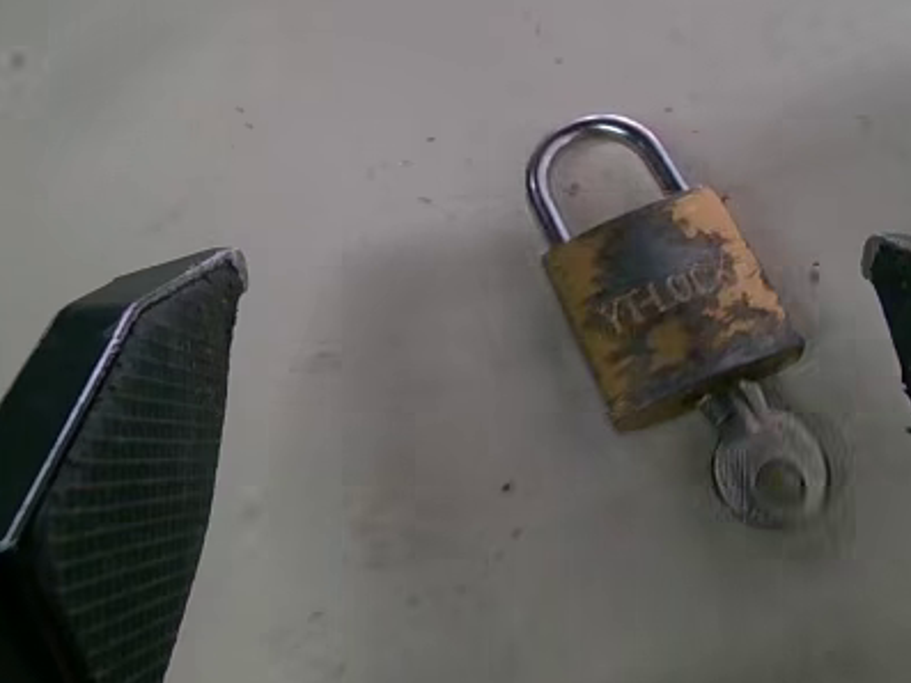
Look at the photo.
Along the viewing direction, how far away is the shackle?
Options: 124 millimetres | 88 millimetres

124 millimetres

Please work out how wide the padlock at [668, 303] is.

22 millimetres

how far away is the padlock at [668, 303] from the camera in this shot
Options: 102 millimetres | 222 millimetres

102 millimetres

